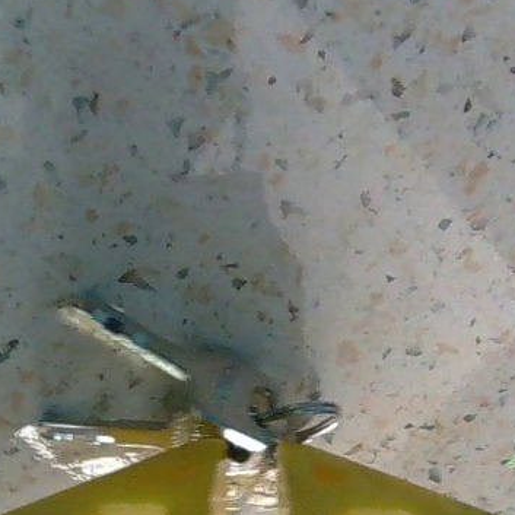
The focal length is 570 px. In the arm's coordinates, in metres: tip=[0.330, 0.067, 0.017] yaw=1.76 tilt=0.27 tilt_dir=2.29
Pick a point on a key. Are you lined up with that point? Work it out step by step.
Key: pixel (123, 334)
Where the gripper would land: (249, 471)
Gap right in the picture ≈ -0.018 m
Gap up in the picture ≈ 0.024 m
Picture right, in the arm's axes = (cos(yaw), sin(yaw)) = (cos(1.76), sin(1.76)) = (-0.188, 0.982)
Picture up, in the arm's axes = (-sin(yaw), cos(yaw)) = (-0.982, -0.188)
Move = gap right · picture right + gap up · picture up = -0.018 · (-0.188, 0.982) + 0.024 · (-0.982, -0.188) = (-0.020, -0.022) m
Goal = tip + move = (0.330, 0.067) + (-0.020, -0.022) = (0.310, 0.045) m
Length of the move = √((-0.020)² + (-0.022)²) = 0.030 m
Lined up (within 0.02 m)? 0.030 ≥ 0.02, so no
